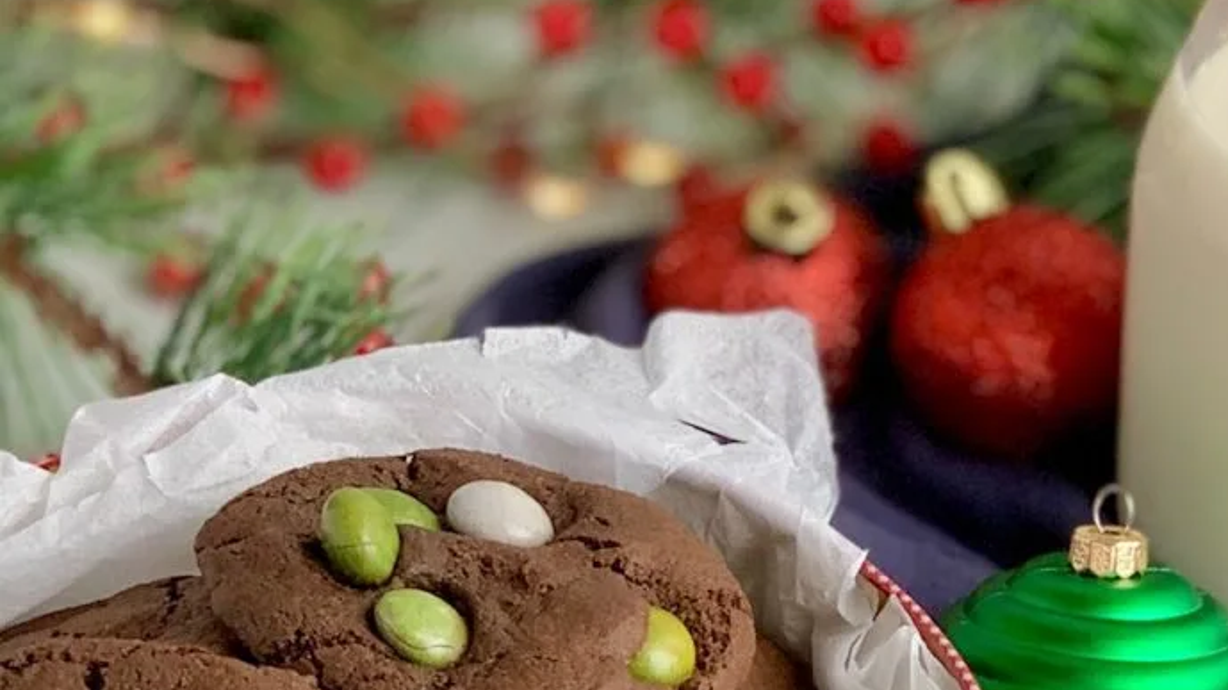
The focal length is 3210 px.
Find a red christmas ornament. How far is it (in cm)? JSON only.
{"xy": [1007, 320], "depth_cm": 59.8}
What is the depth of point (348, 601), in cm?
42.5
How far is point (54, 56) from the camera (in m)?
0.69
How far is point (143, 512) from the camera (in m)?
0.48
